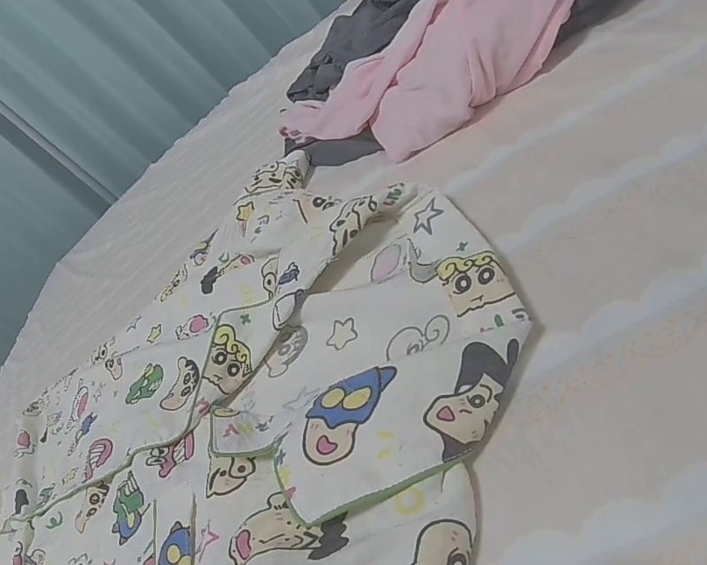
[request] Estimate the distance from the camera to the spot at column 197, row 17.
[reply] 137.4 centimetres.
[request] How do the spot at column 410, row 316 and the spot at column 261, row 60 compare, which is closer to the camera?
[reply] The spot at column 410, row 316.
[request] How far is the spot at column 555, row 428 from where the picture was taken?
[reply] 16.4 centimetres.
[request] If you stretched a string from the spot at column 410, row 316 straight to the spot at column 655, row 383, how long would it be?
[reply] 12.2 centimetres.
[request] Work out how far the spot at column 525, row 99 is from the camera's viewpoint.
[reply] 33.3 centimetres.
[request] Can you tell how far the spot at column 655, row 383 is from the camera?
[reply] 15.3 centimetres.
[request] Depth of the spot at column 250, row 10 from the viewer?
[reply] 139.4 centimetres.
